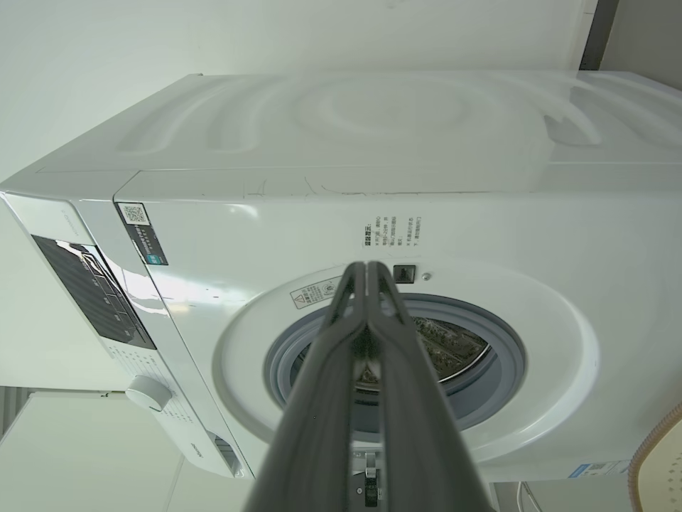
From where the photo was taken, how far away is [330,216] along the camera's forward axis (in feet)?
0.943

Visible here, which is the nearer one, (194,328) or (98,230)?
(98,230)

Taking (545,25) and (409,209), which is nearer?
(409,209)

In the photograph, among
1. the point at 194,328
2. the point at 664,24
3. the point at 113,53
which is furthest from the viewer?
the point at 113,53

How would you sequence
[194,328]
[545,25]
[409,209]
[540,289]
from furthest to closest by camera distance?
1. [545,25]
2. [194,328]
3. [540,289]
4. [409,209]

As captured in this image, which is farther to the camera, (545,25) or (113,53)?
(113,53)

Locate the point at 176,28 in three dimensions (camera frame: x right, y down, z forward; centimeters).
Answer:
(-34.9, -48.3, 74.8)

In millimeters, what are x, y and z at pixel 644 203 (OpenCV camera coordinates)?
(249, -44, 267)

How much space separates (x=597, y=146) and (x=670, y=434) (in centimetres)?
38.0

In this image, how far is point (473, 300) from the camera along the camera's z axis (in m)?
0.368

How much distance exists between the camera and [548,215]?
27.8 centimetres

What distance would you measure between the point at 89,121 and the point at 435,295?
0.953 meters

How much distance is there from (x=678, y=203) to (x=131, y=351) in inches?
22.91

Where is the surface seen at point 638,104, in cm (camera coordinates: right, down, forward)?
(43.4, -22.1, 47.1)

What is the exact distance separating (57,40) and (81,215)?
75.1 cm

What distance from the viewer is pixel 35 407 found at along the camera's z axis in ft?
4.856

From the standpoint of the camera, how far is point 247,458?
0.599 metres

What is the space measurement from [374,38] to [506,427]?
2.586 feet

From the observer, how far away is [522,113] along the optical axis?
1.440 ft

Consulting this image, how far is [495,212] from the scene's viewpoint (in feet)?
0.910

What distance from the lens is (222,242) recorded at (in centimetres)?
31.1

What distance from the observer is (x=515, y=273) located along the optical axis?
12.42 inches

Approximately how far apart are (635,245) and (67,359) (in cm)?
182.3
